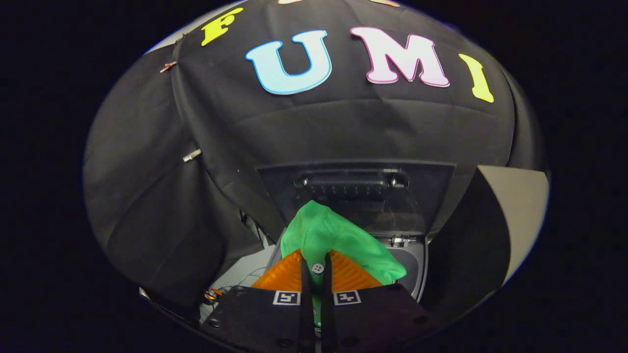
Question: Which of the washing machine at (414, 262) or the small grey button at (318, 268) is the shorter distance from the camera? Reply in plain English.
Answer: Comparing the washing machine at (414, 262) and the small grey button at (318, 268), the smaller distance from the camera belongs to the small grey button.

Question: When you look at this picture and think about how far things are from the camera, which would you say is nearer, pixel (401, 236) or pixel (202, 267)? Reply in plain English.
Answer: Looking at pixel (401, 236) and pixel (202, 267), what sits nearer the lens is pixel (401, 236).

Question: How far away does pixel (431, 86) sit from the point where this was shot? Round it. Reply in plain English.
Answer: The scene depth at pixel (431, 86) is 15 inches.

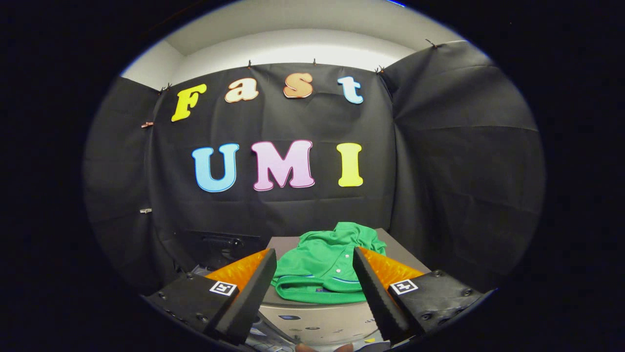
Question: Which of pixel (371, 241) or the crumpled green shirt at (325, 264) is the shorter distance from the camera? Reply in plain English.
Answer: Comparing pixel (371, 241) and the crumpled green shirt at (325, 264), the smaller distance from the camera belongs to the crumpled green shirt at (325, 264).

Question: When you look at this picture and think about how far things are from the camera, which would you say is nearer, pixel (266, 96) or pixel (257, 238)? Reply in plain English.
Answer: Looking at pixel (266, 96) and pixel (257, 238), what sits nearer the lens is pixel (257, 238).

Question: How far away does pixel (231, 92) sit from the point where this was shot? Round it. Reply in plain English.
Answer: The scene depth at pixel (231, 92) is 33 inches.

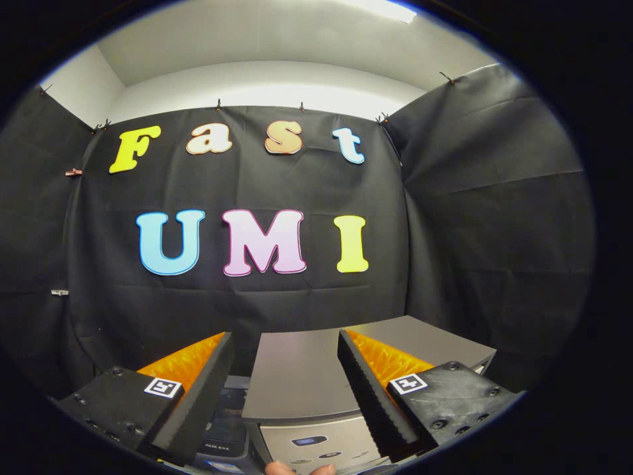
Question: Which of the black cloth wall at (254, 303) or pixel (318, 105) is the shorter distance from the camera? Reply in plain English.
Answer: Comparing the black cloth wall at (254, 303) and pixel (318, 105), the smaller distance from the camera belongs to the black cloth wall at (254, 303).

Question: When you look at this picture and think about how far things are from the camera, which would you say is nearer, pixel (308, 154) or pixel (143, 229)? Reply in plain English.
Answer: Looking at pixel (308, 154) and pixel (143, 229), what sits nearer the lens is pixel (143, 229).

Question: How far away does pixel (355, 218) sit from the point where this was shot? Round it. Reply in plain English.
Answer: The scene depth at pixel (355, 218) is 42 inches.

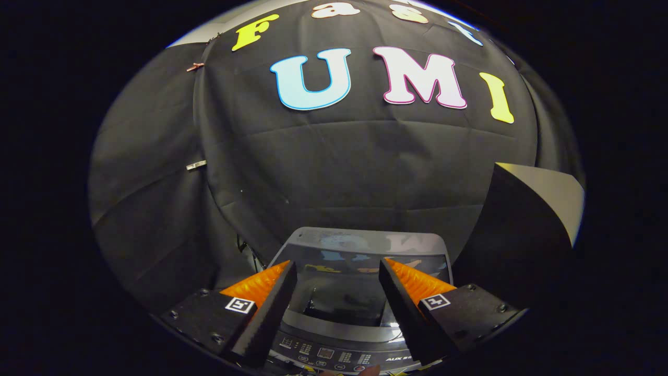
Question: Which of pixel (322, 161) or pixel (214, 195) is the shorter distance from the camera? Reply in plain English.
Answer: Comparing pixel (322, 161) and pixel (214, 195), the smaller distance from the camera belongs to pixel (322, 161).

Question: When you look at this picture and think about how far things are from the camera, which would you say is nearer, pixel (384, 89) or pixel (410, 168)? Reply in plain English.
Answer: Looking at pixel (384, 89) and pixel (410, 168), what sits nearer the lens is pixel (384, 89).

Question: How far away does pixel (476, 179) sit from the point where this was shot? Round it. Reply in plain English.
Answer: The scene depth at pixel (476, 179) is 23 inches.

